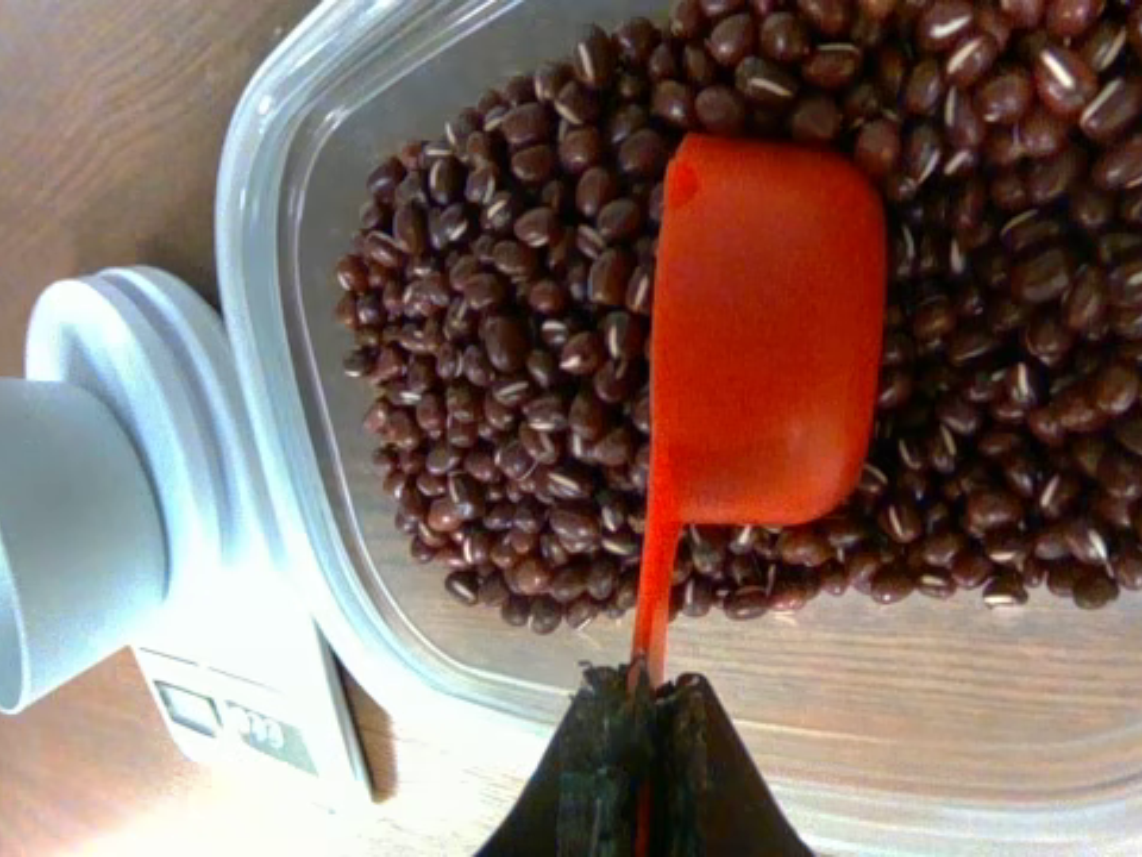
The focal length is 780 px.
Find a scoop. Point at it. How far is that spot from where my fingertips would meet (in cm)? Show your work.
Where the fingertips would meet: at (660, 711), depth ≈ 9.5 cm
Scoop: at (772, 236), depth ≈ 9.4 cm
Forward = object depth − fingertip depth = 9.4 − 9.5 = -0.1 cm
Right of the fingertips ≈ 1.4 cm
Down from the fingertips ≈ -5.8 cm
Total distance = √(forward² + right² + down²) = √((-0.1)² + 1.4² + (-5.8)²) = 6.0 cm
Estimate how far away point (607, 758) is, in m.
0.069
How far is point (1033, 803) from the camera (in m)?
0.149
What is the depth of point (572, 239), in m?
0.122
